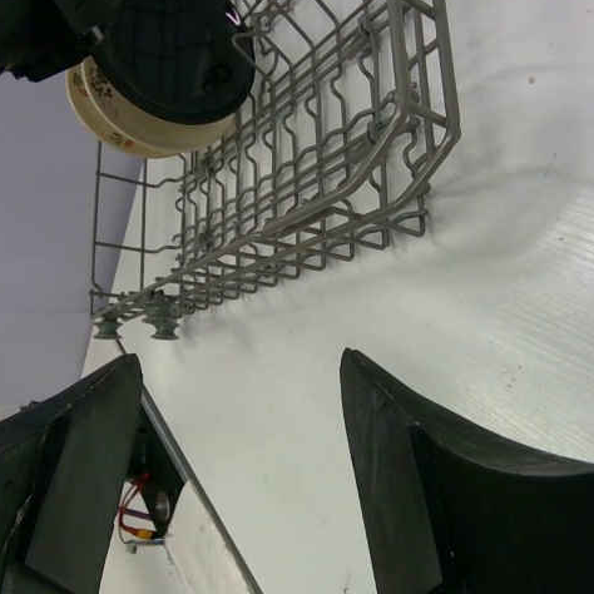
<question>Estimate the straight-line distance from the gripper tips to the dish rack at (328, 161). In centimetres, please.</question>
<answer>25.4</answer>
